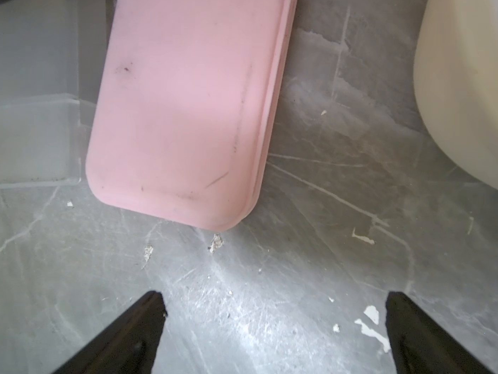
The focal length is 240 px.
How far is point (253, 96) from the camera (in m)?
0.118
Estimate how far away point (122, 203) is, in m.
0.123
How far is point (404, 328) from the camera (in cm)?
8.4
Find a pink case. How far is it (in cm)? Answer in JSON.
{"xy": [205, 11], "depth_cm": 11.9}
